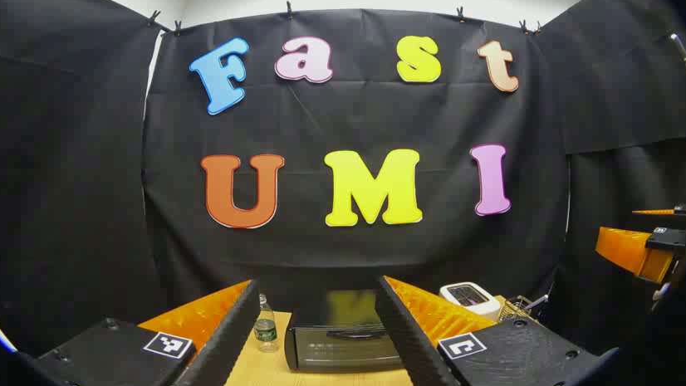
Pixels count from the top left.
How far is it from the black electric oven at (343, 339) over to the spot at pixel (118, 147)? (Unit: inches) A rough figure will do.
Roughly 37in.
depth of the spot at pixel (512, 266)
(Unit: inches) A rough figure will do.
Around 34in.
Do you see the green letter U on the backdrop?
There is a letter U on the backdrop, but it's orange-red, not green.
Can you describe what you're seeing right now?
I see my gripper's fingers in front of a table with a bottle, a dark oven and a white device on it, and behind them a black cloth backdrop with big letters spelling "Fast UMI".
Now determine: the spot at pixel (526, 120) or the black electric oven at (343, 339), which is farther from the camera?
My answer is the spot at pixel (526, 120).
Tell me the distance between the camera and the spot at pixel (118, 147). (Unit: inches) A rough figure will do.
Depth: 26in.
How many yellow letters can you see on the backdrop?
I can see two yellow letters.
